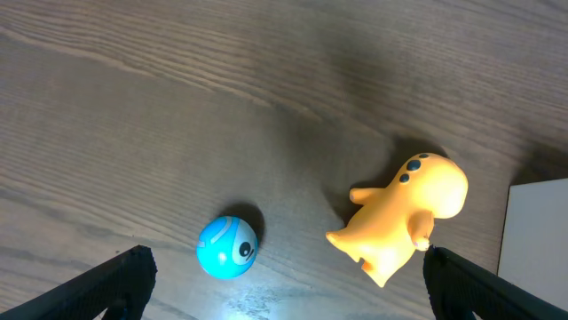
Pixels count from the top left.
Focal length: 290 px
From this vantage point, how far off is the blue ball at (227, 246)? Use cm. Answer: Close to 26.1 centimeters.
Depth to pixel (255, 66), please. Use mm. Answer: 358 millimeters or so.
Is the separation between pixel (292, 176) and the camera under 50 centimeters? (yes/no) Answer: yes
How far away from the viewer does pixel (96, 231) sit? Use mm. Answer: Estimated at 326 millimeters.
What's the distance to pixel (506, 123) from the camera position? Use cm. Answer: 33.3 centimeters from the camera.
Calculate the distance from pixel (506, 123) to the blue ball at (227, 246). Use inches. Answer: It's about 13.4 inches.
